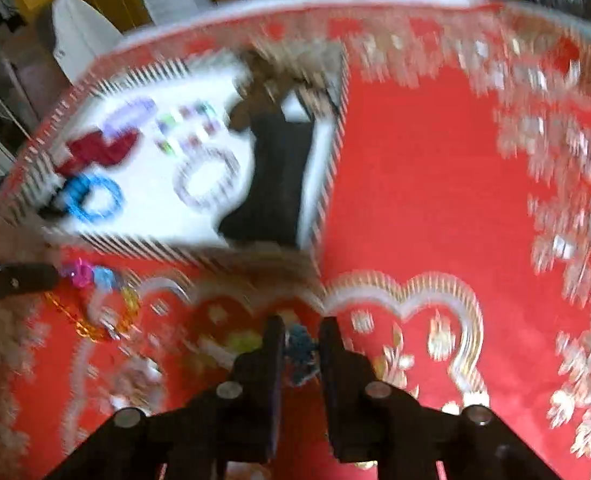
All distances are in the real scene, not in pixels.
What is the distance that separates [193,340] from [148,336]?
3.6cm

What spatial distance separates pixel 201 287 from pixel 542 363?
22.6 cm

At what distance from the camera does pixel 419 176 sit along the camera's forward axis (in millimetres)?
229

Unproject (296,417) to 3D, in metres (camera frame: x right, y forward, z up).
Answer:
(0.001, 0.164, -0.098)

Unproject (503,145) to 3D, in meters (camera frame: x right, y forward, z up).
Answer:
(0.175, 0.230, 0.079)

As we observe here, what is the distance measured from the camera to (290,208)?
19.9 cm

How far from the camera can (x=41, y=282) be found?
0.17 metres

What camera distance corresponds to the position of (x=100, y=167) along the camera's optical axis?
306 mm

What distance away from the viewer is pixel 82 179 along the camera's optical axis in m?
0.28

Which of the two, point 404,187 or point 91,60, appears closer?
point 404,187

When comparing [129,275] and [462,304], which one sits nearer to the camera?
[462,304]

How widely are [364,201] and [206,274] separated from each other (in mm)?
120

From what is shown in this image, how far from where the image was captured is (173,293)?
0.22 meters

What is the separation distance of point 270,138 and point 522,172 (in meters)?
0.20

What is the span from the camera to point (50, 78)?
2.631ft

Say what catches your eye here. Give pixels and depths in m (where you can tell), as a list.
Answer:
- flower bead bracelet [301,352]
- round table [473,196]: 0.212 m

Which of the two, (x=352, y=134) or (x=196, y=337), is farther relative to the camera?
(x=352, y=134)

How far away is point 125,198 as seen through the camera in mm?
272
